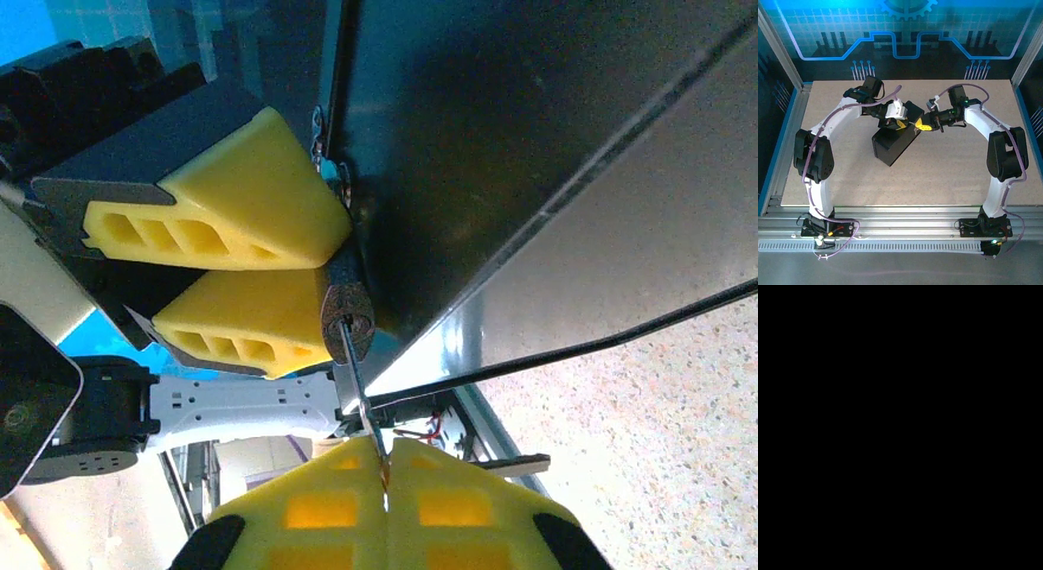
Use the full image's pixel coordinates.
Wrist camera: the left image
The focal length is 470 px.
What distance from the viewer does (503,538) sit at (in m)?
0.058

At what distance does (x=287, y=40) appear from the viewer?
63.3cm

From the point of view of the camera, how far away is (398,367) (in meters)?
0.139

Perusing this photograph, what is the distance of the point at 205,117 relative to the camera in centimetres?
11.5

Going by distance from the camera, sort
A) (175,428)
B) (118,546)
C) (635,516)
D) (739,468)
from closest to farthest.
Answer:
1. (739,468)
2. (635,516)
3. (175,428)
4. (118,546)

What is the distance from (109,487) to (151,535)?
67.0 centimetres

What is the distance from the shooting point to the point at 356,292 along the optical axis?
0.103 m

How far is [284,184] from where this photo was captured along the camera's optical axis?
0.106 m

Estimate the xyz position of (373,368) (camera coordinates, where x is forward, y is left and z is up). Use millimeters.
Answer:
(155, 2, -26)

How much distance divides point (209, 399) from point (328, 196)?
40.6cm

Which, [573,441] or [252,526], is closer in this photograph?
[252,526]

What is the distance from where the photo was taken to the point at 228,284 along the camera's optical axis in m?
0.146

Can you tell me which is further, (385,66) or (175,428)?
(175,428)

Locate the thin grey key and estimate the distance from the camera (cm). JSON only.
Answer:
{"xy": [358, 380], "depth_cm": 10.1}

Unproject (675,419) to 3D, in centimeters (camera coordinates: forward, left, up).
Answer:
(24.8, -15.9, -6.9)

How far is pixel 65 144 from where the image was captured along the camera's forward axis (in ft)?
0.412

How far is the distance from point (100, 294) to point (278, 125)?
0.083 metres

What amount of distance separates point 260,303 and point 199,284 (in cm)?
2.6
